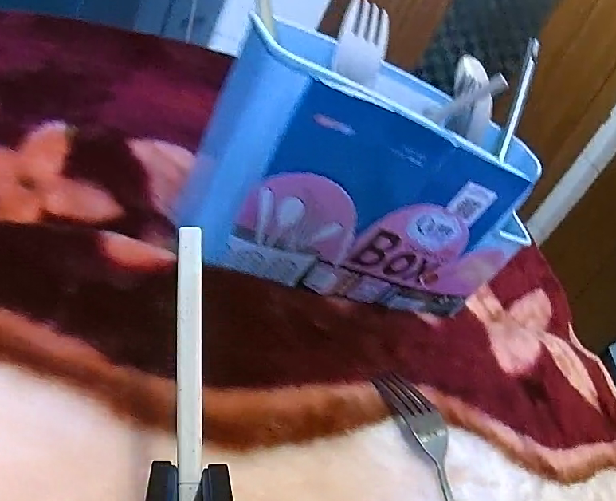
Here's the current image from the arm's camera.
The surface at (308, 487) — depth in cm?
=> 16.7 centimeters
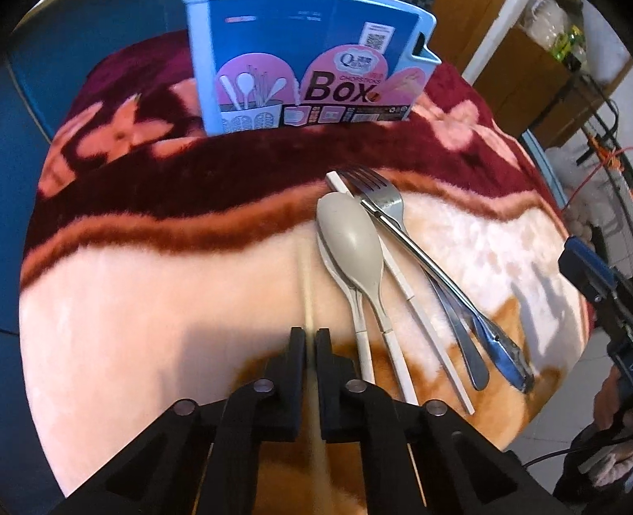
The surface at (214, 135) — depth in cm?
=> 16.9 centimeters
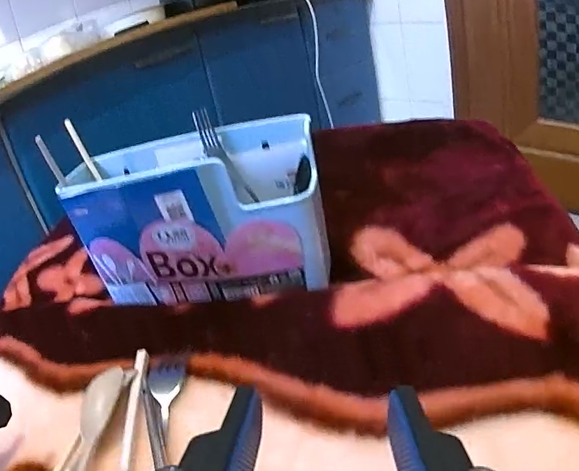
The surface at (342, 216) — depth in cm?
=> 37.4 centimeters
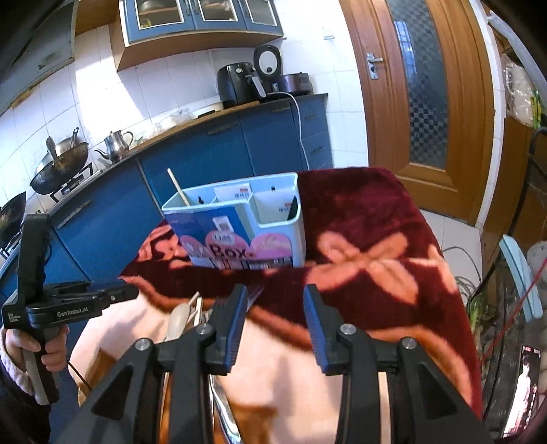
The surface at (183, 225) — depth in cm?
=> 26.3 centimeters
